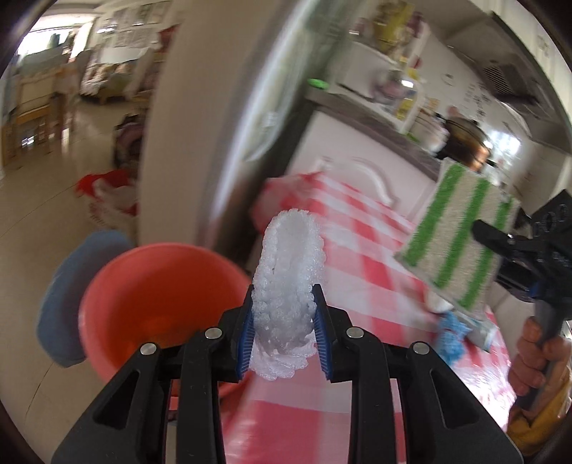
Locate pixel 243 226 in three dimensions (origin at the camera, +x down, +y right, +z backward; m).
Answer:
(-0.035, -0.159, -0.783)

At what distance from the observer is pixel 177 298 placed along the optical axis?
0.334 meters

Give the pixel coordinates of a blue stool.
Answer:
[62, 299]

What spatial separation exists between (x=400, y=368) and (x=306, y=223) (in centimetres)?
9.9

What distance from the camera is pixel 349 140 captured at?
1.804ft

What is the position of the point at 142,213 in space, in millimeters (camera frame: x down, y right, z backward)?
(-58, -379, -484)

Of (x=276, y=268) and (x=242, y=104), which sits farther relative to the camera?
(x=242, y=104)

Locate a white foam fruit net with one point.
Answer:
[287,281]

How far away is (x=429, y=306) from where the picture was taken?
0.269 m

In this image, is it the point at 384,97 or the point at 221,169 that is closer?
the point at 221,169

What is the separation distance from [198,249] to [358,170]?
490 millimetres

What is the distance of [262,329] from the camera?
103mm

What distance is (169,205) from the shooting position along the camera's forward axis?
414 millimetres

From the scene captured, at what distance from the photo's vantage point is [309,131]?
0.561 meters

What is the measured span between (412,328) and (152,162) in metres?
0.562

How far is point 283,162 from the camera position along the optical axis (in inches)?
26.44

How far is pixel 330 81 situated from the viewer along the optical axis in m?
0.465

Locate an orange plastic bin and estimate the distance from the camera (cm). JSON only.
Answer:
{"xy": [157, 303], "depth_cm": 32.0}

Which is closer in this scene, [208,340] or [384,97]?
[208,340]

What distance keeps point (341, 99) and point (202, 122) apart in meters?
0.374
